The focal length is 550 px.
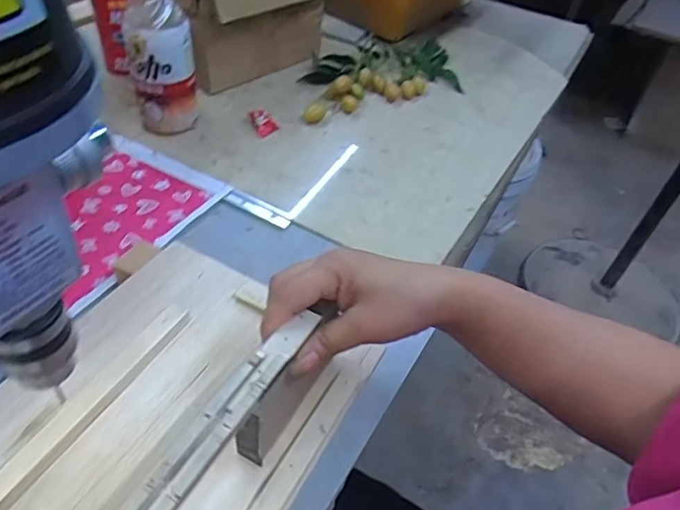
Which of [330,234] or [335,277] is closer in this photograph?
[335,277]

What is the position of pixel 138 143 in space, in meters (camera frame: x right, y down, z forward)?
(-0.235, -0.130, 0.636)

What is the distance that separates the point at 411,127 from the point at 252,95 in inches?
8.43

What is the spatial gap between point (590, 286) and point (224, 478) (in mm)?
1365

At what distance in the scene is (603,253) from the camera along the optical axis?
5.091 ft

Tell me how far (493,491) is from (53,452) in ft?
3.240

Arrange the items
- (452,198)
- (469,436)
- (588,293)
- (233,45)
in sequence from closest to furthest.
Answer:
(452,198) < (233,45) < (469,436) < (588,293)

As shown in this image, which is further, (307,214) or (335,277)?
(307,214)

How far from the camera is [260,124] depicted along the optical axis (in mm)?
668

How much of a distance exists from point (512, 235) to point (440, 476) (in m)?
0.796

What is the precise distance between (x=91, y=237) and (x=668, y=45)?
92.41 inches

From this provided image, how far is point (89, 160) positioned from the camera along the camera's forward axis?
0.231m

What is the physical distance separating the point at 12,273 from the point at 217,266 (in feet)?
0.912

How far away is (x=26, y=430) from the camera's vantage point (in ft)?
1.154

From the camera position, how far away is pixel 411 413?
3.778ft

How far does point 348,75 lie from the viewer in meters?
0.740

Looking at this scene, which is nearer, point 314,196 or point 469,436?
point 314,196

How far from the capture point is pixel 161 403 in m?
0.376

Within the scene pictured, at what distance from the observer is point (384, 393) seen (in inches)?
16.84

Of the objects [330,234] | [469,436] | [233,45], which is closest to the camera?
[330,234]

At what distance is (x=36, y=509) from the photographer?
32.2 cm

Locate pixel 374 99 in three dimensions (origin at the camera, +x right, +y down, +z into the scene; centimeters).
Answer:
(4.7, -21.1, 74.1)

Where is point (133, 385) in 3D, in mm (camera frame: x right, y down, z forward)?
(-145, 91, 383)
